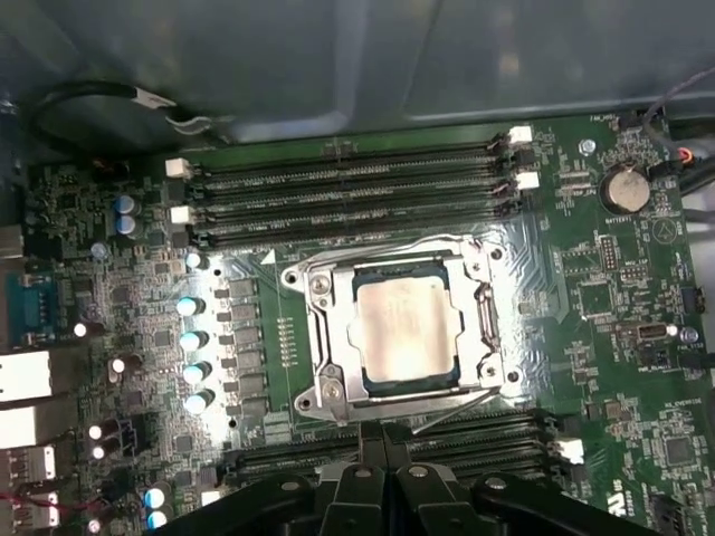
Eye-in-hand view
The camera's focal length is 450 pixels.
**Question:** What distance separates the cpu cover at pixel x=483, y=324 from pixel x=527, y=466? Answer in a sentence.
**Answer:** Measured point to point, the cpu cover at pixel x=483, y=324 and pixel x=527, y=466 are 2.6 inches apart.

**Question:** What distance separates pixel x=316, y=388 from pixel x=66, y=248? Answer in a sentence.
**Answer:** Measured point to point, pixel x=316, y=388 and pixel x=66, y=248 are 5.0 inches apart.

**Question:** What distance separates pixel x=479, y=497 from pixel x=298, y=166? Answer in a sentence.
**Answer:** Measured point to point, pixel x=479, y=497 and pixel x=298, y=166 are 5.9 inches apart.

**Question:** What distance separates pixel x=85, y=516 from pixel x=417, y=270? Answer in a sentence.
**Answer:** Measured point to point, pixel x=85, y=516 and pixel x=417, y=270 are 6.7 inches apart.

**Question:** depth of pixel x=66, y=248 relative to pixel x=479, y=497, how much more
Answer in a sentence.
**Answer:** How much farther pixel x=66, y=248 is than pixel x=479, y=497 from the camera: 3.5 inches.

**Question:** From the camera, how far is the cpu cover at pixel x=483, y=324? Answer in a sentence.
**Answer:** In this image, the depth of the cpu cover at pixel x=483, y=324 is roughly 7.7 inches.

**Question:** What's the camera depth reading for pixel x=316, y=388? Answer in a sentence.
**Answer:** Relative to the camera, pixel x=316, y=388 sits at a depth of 7.5 inches.

